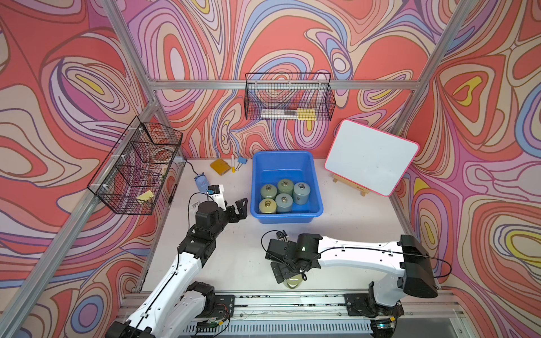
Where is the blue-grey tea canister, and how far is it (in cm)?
(284, 201), 92.7 cm
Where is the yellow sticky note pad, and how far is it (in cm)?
(221, 167), 117.5 cm
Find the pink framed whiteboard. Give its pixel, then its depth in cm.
(377, 165), 97.0 cm
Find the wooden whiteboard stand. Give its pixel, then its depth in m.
(336, 178), 1.080 m
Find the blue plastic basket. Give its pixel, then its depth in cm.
(268, 167), 114.8 cm
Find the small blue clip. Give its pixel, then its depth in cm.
(241, 160), 121.4 cm
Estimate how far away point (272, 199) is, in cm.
93.9
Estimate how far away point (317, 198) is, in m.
0.906
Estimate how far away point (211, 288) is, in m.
0.680
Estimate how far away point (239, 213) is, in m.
0.713
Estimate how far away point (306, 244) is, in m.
0.518
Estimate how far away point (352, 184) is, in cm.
104.6
